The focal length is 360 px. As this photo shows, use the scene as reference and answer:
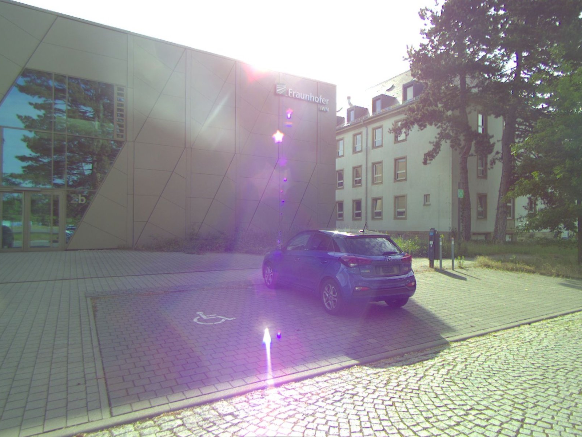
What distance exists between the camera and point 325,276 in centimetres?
666

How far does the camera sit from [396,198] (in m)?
39.7

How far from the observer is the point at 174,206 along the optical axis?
1779 cm

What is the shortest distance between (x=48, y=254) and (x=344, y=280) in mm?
12122

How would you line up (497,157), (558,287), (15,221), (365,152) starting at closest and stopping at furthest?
(558,287)
(15,221)
(497,157)
(365,152)

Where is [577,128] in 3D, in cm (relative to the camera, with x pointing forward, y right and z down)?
(1298, 1008, -305)

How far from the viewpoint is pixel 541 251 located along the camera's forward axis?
1636 cm

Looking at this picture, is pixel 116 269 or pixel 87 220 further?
pixel 87 220

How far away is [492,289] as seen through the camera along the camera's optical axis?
29.5ft

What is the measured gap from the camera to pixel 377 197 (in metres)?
38.3

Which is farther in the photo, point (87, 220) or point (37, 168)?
point (37, 168)

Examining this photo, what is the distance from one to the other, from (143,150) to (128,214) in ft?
9.86

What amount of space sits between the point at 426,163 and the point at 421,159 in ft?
2.30

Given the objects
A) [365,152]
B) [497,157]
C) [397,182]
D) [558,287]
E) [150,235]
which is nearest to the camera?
[558,287]

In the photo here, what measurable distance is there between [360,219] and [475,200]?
11.0 m

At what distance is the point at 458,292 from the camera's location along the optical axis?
8.52m

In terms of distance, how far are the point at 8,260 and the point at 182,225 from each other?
766 cm

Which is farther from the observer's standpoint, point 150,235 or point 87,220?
point 150,235

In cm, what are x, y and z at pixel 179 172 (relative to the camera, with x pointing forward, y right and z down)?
(1794, -564, -225)

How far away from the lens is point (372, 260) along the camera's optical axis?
6334 mm

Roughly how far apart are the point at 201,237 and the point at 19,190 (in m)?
7.63

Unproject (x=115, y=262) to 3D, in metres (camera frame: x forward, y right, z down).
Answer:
(11.56, -5.75, 1.37)

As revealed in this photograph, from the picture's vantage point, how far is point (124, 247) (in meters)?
15.8
